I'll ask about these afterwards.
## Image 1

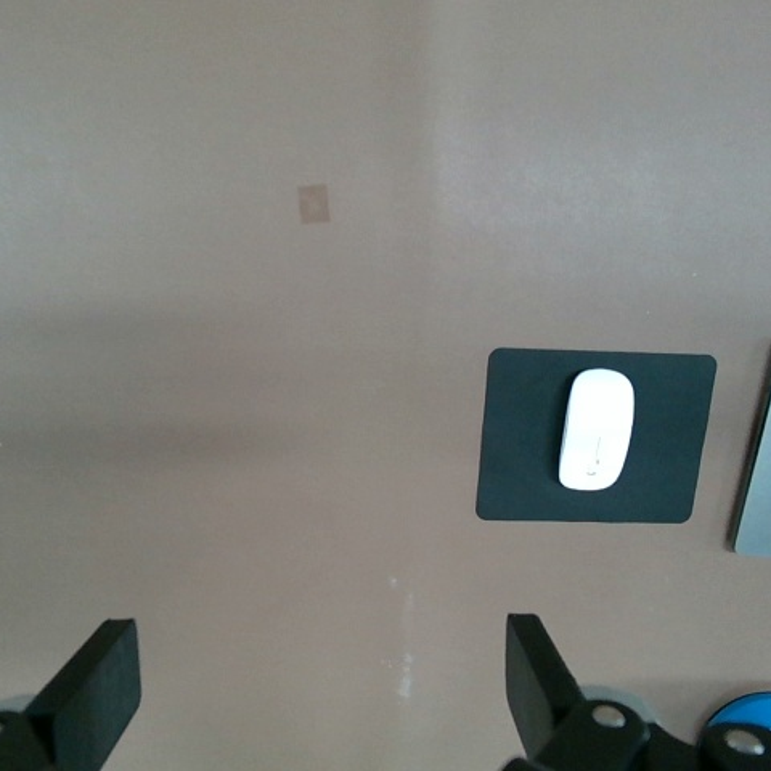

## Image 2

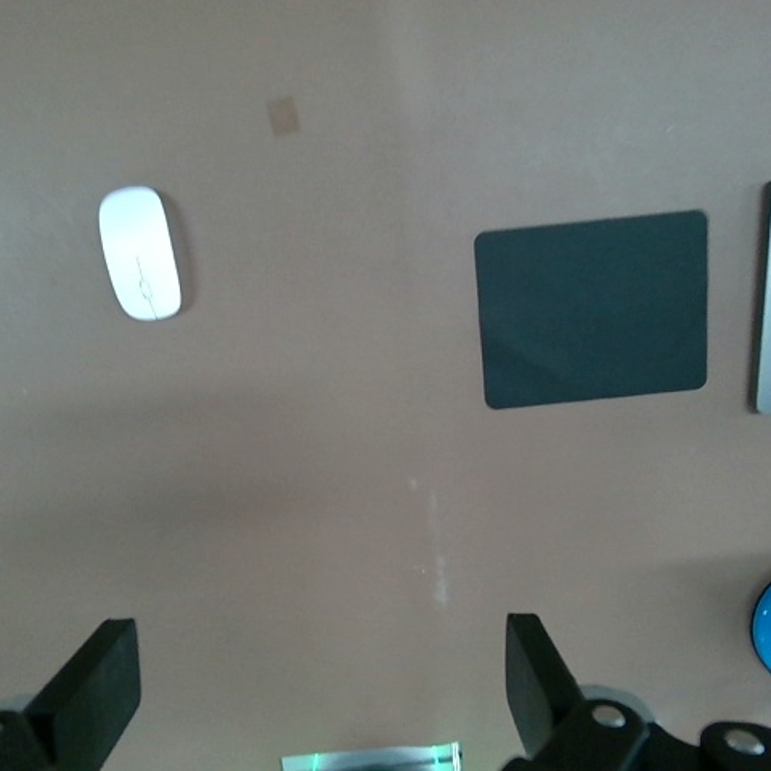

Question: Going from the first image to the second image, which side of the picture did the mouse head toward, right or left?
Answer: left

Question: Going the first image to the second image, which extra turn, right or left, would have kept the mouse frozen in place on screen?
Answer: left

